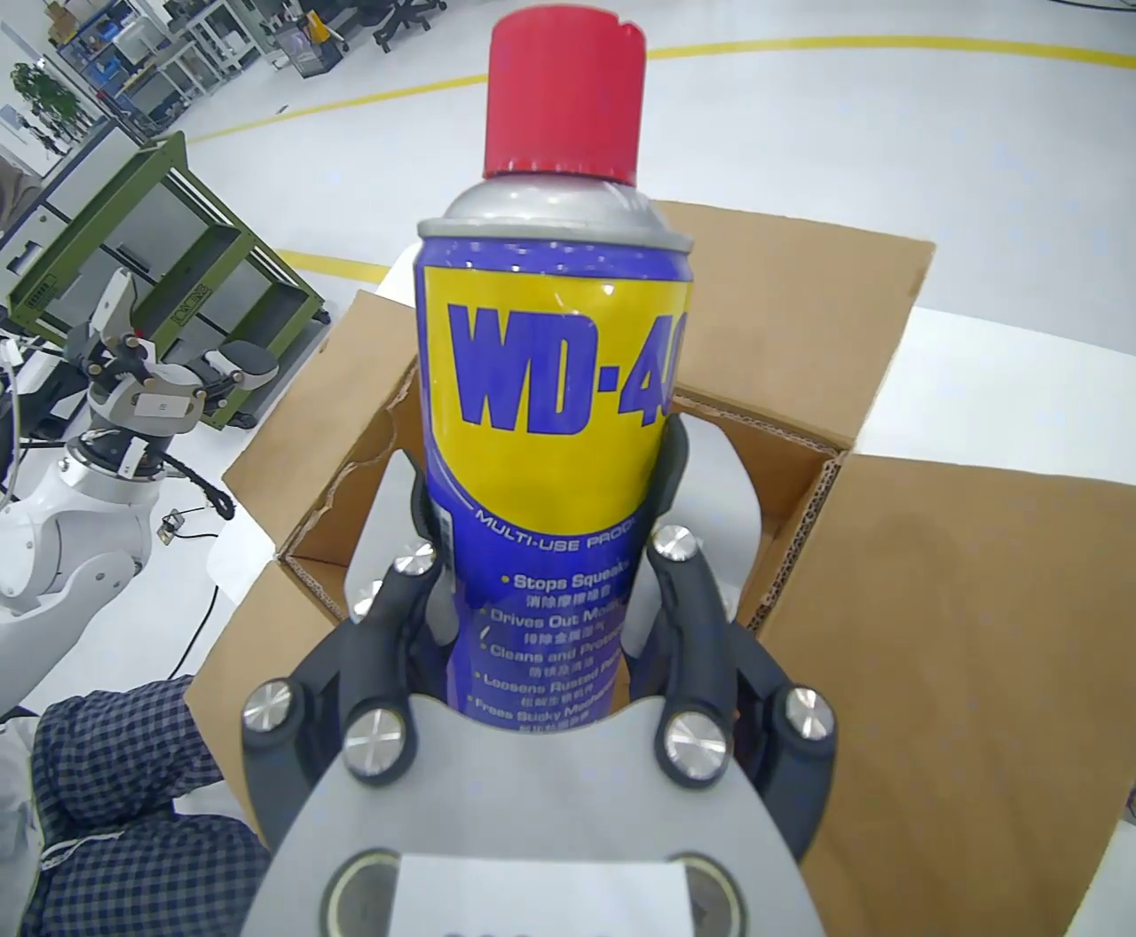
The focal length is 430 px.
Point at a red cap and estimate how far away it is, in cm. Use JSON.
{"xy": [565, 69], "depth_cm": 7.2}
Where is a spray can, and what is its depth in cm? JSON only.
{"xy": [550, 281], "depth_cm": 7.2}
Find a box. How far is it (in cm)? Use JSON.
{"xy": [956, 606], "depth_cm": 14.3}
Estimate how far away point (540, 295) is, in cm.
7.3
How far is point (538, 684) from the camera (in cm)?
10.7
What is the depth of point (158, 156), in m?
1.043
